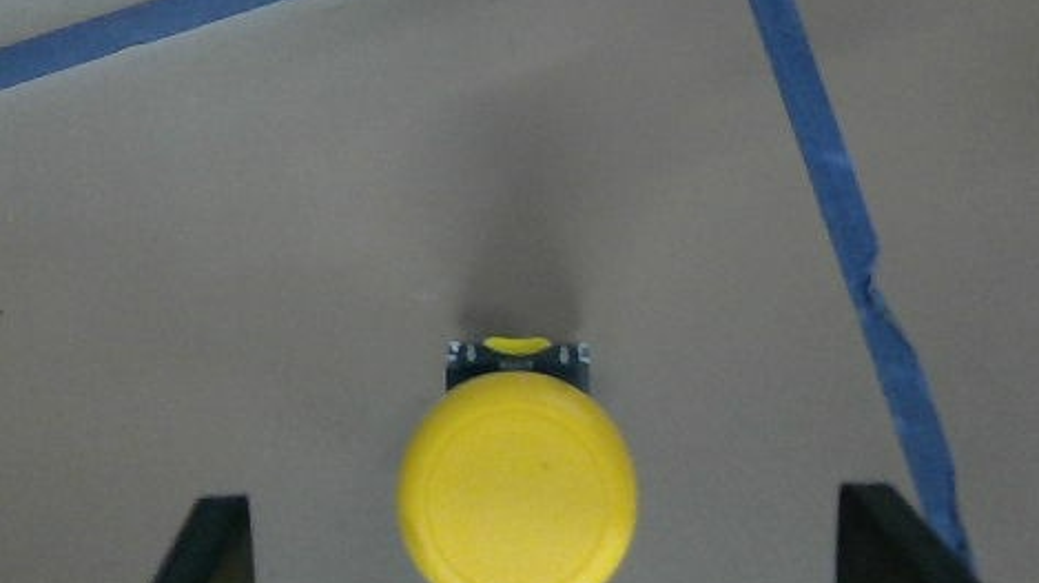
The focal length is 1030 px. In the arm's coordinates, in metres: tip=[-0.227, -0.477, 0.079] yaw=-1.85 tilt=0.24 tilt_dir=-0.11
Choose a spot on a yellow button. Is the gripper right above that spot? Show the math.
Yellow button: at (519, 473)
Going straight down, the gripper lands at: (536, 501)
Offset right in the picture ≈ -0.002 m
Offset up in the picture ≈ 0.005 m
Picture right, in the arm's axes = (cos(yaw), sin(yaw)) = (cos(-1.85), sin(-1.85)) = (-0.276, -0.961)
Picture up, in the arm's axes = (-sin(yaw), cos(yaw)) = (0.961, -0.276)
Move = offset right × picture right + offset up × picture up = -0.002 × (-0.276, -0.961) + 0.005 × (0.961, -0.276) = (0.005, 0.001) m
Target = tip + move = (-0.227, -0.477) + (0.005, 0.001) = (-0.222, -0.476) m
Length of the move = √(0.005² + 0.001²) = 0.005 m
Lined up (within 0.02 m)? 0.005 < 0.02, so yes
